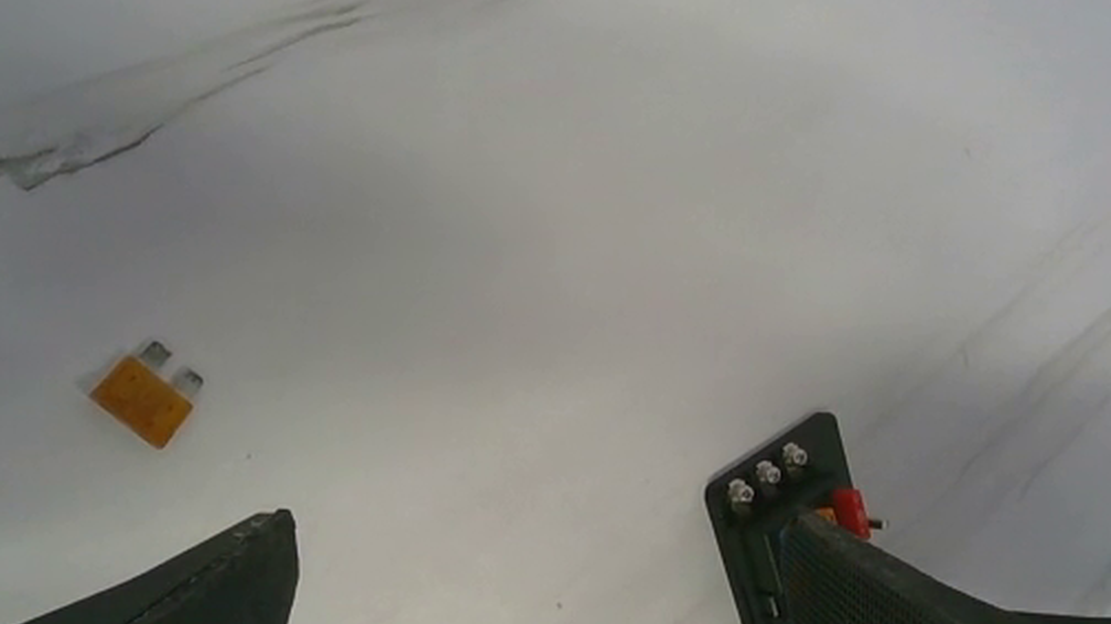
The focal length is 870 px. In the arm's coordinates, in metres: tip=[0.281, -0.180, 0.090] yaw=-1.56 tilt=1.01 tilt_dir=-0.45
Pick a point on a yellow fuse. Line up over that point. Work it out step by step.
Yellow fuse: at (153, 404)
Where the gripper would land: (322, 486)
Gap right in the picture ≈ -0.040 m
Gap up in the picture ≈ 0.020 m
Picture right, in the arm's axes = (cos(yaw), sin(yaw)) = (cos(-1.56), sin(-1.56)) = (0.011, -1.000)
Picture up, in the arm's axes = (-sin(yaw), cos(yaw)) = (1.000, 0.011)
Move = gap right × picture right + gap up × picture up = -0.040 × (0.011, -1.000) + 0.020 × (1.000, 0.011) = (0.020, 0.040) m
Target = tip + move = (0.281, -0.180) + (0.020, 0.040) = (0.301, -0.140) m
Distance to move = √(0.020² + 0.040²) = 0.045 m
Lined up before the move (within 0.02 m)? 0.045 ≥ 0.02, so no
